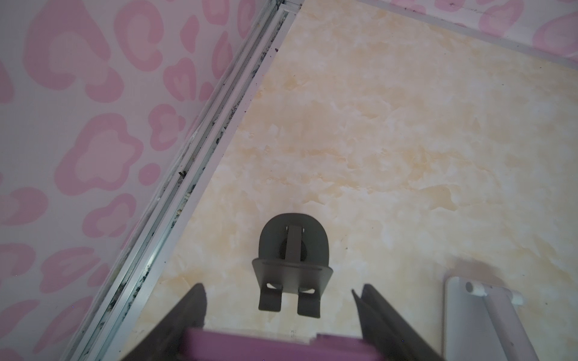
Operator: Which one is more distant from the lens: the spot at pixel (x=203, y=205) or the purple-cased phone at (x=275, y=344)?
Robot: The spot at pixel (x=203, y=205).
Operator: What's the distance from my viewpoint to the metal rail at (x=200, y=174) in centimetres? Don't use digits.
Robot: Twenty-nine centimetres.
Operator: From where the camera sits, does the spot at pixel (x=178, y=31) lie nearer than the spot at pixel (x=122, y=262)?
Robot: Yes.
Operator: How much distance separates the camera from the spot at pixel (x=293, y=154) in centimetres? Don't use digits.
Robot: Twenty-six centimetres.
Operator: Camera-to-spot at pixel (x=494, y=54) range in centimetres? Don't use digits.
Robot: Twenty-seven centimetres.
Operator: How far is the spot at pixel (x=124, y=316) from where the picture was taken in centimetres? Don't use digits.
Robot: Twenty-six centimetres.
